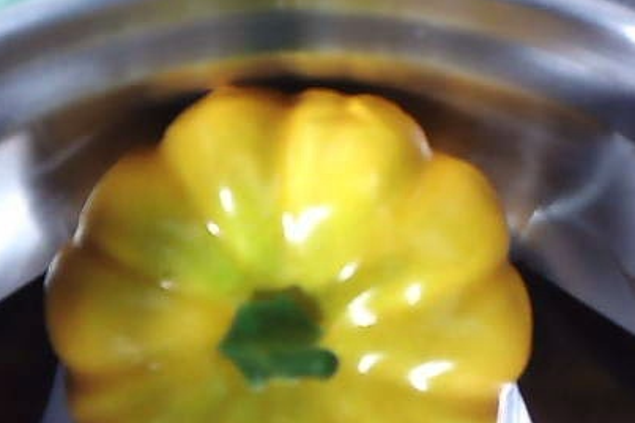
Query: Depth estimate for the pumpkin, please. [inches]
Result: 4.3in
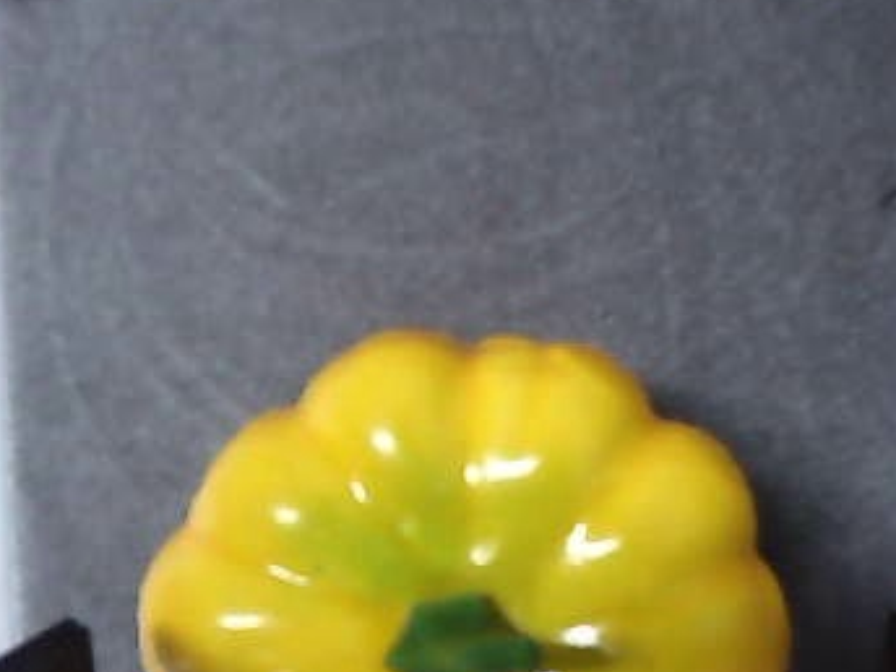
Query: Depth estimate for the pumpkin, please. [inches]
Result: 5.1in
